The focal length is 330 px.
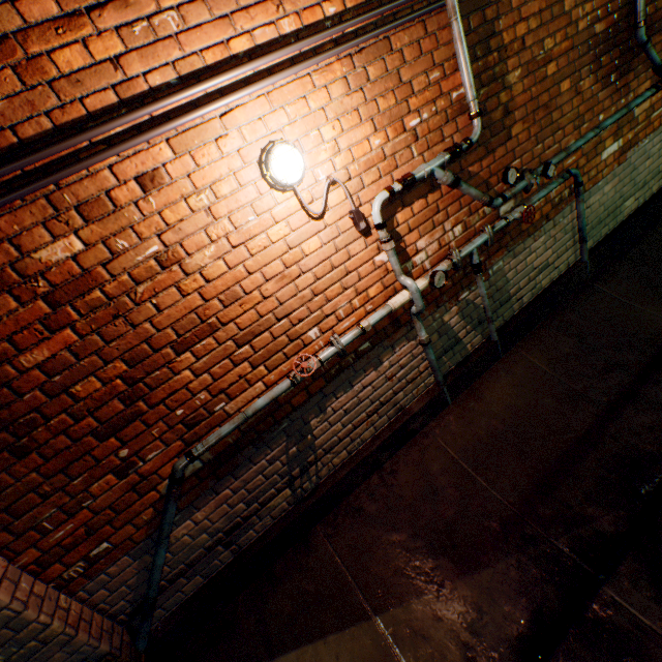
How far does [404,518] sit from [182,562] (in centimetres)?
168

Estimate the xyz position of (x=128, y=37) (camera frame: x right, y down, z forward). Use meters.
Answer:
(-0.95, -1.37, 1.55)

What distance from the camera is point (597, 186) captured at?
353 centimetres

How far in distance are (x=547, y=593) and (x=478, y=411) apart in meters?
1.32

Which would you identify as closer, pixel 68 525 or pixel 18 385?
pixel 18 385

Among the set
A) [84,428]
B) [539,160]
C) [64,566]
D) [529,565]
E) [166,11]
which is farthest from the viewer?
[539,160]

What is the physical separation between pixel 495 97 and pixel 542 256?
1.58 metres

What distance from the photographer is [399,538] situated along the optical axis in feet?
8.41

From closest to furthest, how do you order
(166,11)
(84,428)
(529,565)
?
(166,11), (84,428), (529,565)

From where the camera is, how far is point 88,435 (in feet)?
6.20

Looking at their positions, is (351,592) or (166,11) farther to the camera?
(351,592)

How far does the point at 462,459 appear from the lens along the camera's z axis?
282 cm

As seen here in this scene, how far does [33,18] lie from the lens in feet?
4.59

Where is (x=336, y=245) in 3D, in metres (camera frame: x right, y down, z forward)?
(0.04, -0.59, 2.30)

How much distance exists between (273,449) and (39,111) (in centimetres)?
229

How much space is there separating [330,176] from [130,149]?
1091mm

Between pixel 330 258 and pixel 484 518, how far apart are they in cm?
227

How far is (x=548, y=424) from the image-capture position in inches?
112

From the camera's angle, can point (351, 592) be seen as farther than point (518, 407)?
No

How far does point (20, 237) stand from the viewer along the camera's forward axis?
1.55 meters

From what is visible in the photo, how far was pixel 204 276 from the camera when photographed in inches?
77.2

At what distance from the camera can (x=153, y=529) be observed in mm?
2205

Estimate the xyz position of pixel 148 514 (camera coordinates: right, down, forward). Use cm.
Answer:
(-119, 120, 216)
